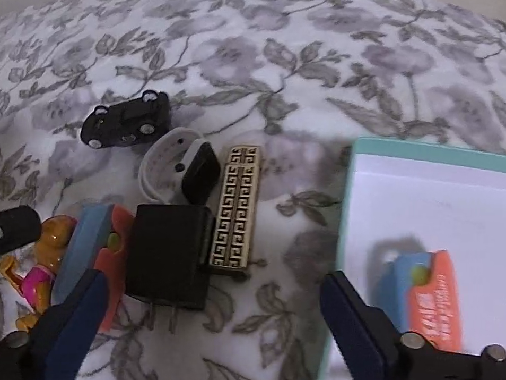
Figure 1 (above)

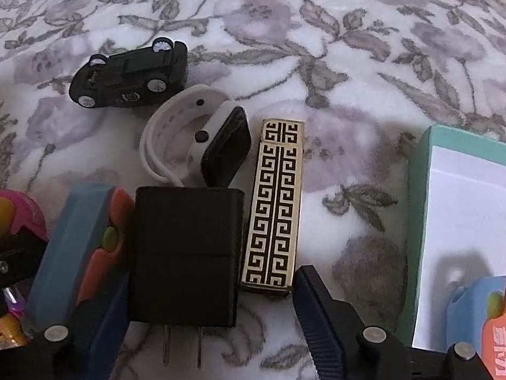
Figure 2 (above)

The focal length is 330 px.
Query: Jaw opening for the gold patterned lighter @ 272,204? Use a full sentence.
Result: Width-wise, the gold patterned lighter @ 272,204 comes in at 2.0 centimeters.
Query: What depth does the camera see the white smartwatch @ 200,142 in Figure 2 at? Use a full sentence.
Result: From where the picture was taken, the white smartwatch @ 200,142 in Figure 2 is about 12.7 centimeters away.
